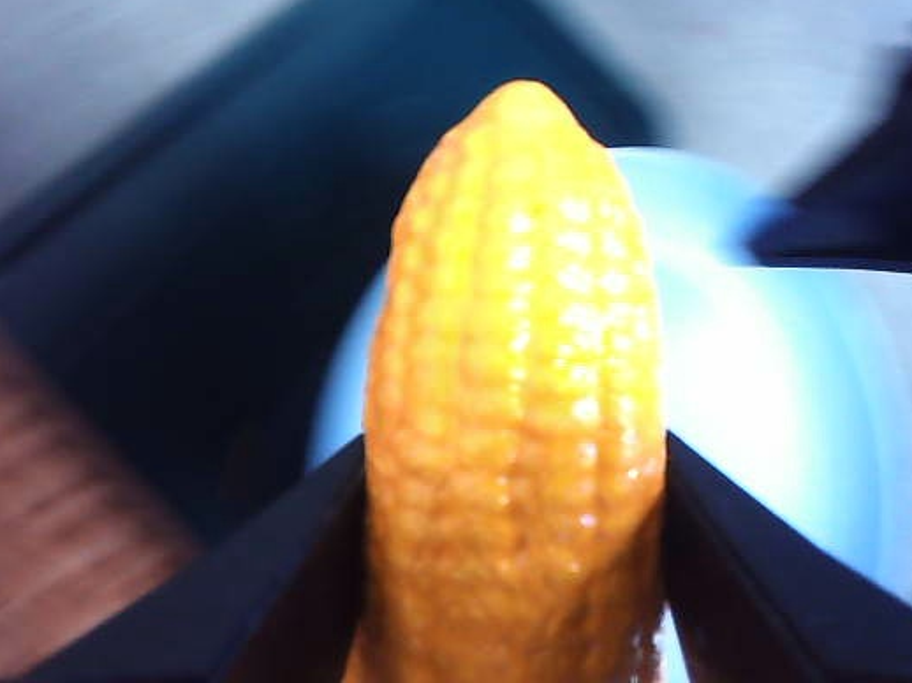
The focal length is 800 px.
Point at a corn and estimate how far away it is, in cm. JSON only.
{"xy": [518, 419], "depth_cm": 8.6}
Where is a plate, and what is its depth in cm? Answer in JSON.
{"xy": [782, 402], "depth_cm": 36.5}
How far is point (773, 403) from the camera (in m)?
0.36
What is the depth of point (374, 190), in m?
0.33
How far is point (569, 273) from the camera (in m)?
0.09
